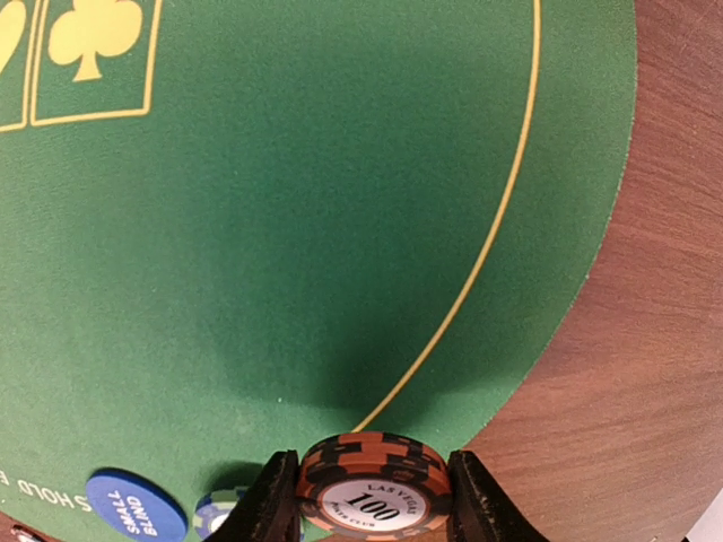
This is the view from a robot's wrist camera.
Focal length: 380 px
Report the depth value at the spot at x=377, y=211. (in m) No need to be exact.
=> 0.10 metres
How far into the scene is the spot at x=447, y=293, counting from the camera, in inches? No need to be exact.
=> 4 inches
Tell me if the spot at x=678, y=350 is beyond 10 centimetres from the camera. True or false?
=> True
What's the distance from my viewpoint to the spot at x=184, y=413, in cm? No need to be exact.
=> 11 centimetres
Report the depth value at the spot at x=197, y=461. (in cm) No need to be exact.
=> 12 centimetres
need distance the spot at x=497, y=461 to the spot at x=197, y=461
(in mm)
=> 111 millimetres
